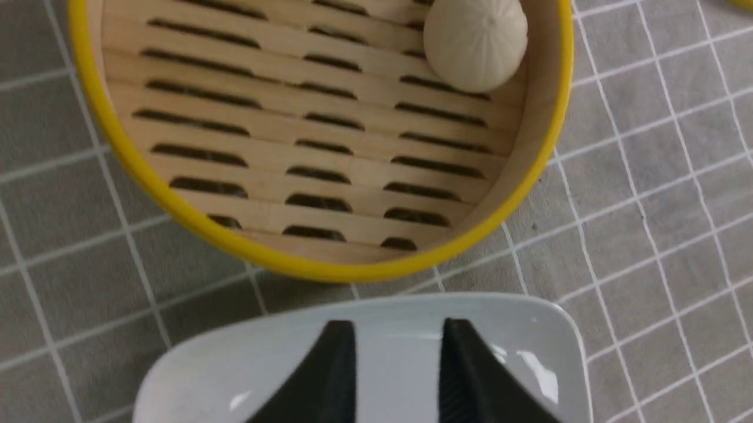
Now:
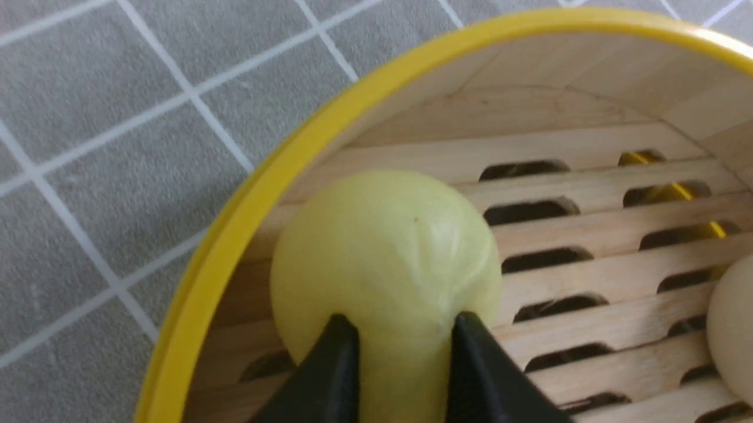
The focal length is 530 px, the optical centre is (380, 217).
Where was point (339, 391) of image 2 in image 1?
on the gripper
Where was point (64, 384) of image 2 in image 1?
out of view
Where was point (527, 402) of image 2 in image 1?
on the gripper
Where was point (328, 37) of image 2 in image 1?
out of view
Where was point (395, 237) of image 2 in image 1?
out of view
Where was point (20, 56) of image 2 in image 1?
out of view
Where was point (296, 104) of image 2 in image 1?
out of view
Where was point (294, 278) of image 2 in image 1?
out of view
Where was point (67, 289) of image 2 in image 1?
out of view
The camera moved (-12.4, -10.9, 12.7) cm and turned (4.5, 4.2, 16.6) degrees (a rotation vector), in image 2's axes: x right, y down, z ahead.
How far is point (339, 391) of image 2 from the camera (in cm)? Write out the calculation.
Match in image 1: it moves with the camera, so can't triangulate
Depth: about 8.7 cm
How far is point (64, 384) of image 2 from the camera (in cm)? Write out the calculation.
Match in image 1: out of view, so can't triangulate
Depth: about 12.9 cm
